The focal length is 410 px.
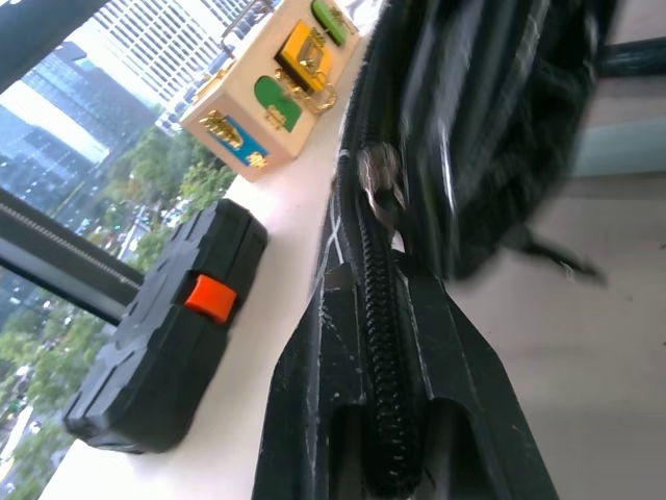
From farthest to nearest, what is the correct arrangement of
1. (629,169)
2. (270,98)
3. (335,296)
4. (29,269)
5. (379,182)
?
1. (29,269)
2. (270,98)
3. (629,169)
4. (379,182)
5. (335,296)

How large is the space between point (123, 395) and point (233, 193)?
316 mm

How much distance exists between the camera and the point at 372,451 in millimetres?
60

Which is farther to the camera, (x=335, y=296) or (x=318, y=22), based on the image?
(x=318, y=22)

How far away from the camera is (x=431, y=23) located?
0.104m

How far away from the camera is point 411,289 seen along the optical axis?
73mm

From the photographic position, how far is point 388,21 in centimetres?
11.3

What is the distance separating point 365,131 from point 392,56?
24 mm

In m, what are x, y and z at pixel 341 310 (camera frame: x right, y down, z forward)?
(0.001, 0.009, 0.069)

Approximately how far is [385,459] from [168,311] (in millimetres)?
265

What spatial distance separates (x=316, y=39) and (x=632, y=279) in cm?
46.1

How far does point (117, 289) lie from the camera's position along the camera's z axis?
0.587 metres

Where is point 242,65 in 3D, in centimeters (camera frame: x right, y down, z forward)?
(-9.4, -19.3, 42.3)

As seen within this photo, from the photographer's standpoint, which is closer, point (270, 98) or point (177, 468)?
point (177, 468)

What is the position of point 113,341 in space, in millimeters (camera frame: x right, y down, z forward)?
(-176, 70, 329)

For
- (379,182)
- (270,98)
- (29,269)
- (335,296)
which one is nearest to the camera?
(335,296)

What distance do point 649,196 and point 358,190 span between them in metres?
0.131

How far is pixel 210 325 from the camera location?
30.6 centimetres

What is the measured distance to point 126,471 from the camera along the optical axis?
0.312m

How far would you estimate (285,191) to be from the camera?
419mm

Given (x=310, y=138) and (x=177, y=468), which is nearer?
(x=177, y=468)

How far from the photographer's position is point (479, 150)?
0.089 meters

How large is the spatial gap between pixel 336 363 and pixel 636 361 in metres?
0.118
